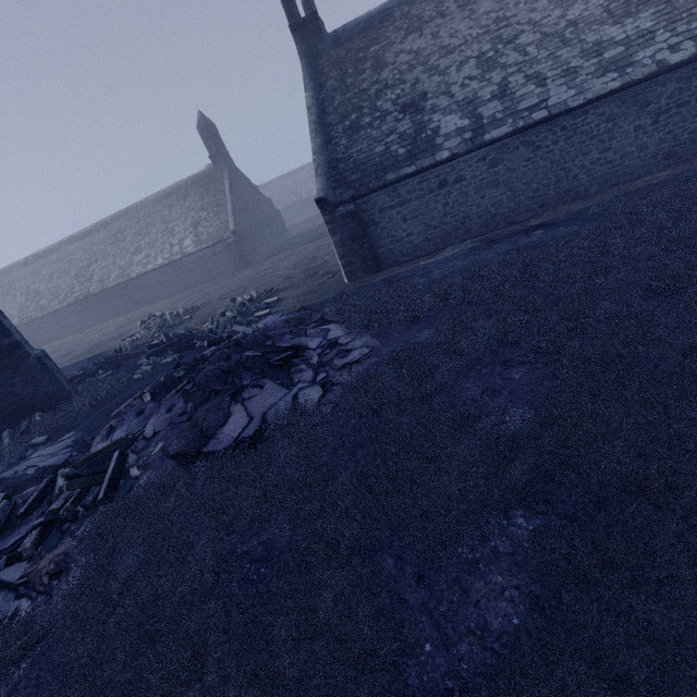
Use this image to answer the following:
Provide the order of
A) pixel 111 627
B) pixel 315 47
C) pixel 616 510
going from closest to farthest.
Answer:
pixel 616 510, pixel 111 627, pixel 315 47

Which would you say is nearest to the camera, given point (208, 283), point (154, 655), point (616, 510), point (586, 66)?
point (616, 510)

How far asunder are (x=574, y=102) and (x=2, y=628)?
55.3ft

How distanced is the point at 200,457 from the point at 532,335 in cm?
594

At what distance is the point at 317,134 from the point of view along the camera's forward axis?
44.6ft

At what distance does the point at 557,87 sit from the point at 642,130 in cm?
293

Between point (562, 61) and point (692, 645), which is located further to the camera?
point (562, 61)

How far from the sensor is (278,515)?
14.9 ft

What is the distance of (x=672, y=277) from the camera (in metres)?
5.68

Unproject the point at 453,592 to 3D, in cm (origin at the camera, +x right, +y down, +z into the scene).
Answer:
(95, 222, 316)

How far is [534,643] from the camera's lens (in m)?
2.67

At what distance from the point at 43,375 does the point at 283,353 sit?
9488 millimetres

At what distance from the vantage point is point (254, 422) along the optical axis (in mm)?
6691

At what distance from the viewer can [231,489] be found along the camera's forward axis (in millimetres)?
5055

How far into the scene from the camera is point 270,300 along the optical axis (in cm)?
1546

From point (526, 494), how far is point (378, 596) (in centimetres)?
184

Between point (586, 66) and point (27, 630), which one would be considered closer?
point (27, 630)

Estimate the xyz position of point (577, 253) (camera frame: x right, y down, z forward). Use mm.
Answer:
(4923, -2047, 7484)

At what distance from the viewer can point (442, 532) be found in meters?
3.38

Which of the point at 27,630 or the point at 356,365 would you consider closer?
the point at 27,630

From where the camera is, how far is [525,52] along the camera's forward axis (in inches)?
460

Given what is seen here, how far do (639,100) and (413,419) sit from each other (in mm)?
12844

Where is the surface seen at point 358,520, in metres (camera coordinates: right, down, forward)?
(0.11, 1.84, 3.74)
